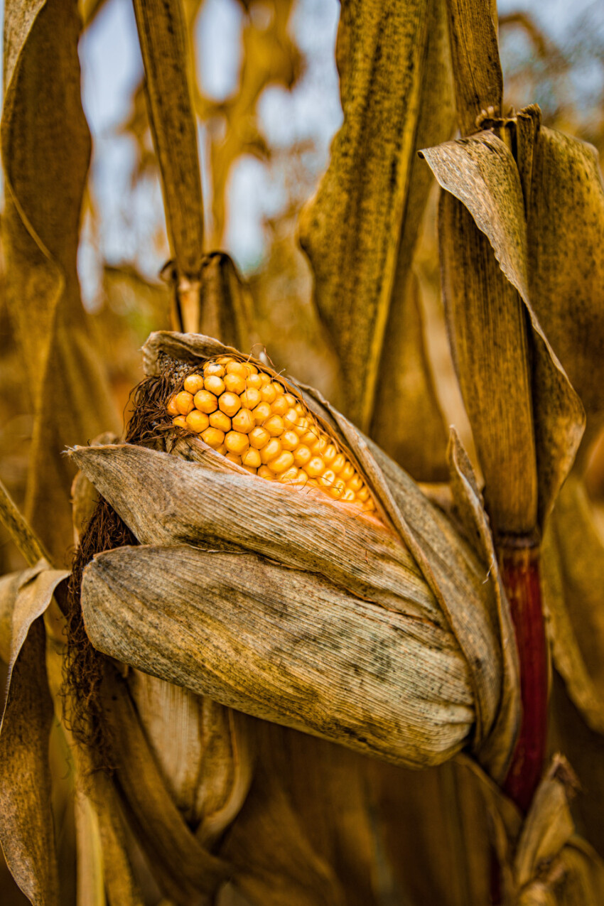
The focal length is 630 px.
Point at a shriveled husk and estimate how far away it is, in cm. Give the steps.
Position in the image: (304, 598)
Opposite edges: (72, 453), (514, 707)
Size in the image = sqrt((514 - 72)^2 + (707 - 453)^2) = 510 px
Actual size: about 19.6 cm
Distance from the camera = focal length * actual size / size in the image = 630 * 19.6 / 510 = 24.2 cm
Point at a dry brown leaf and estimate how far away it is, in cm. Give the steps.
Position in the image: (550, 381)
Opposite edges: (471, 139), (541, 523)
Size in the image = sqrt((541 - 471)^2 + (523 - 139)^2) = 390 px
Actual size: about 16.7 cm
Distance from the camera = focal length * actual size / size in the image = 630 * 16.7 / 390 = 27.0 cm
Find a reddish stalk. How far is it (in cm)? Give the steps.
Position in the image: (529, 666)
Opposite edges: (524, 541), (526, 810)
Size in the image = sqrt((526 - 524)^2 + (810 - 541)^2) = 269 px
Actual size: about 13.0 cm
Distance from the camera = focal length * actual size / size in the image = 630 * 13.0 / 269 = 30.4 cm
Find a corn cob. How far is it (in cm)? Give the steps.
Position in the image: (264, 428)
Opposite edges: (185, 378), (373, 501)
Size in the image = sqrt((373 - 185)^2 + (501 - 378)^2) = 225 px
Actual size: about 8.9 cm
Distance from the camera = focal length * actual size / size in the image = 630 * 8.9 / 225 = 24.9 cm
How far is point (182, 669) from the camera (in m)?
0.240
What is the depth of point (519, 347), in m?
0.278
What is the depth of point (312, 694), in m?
0.242
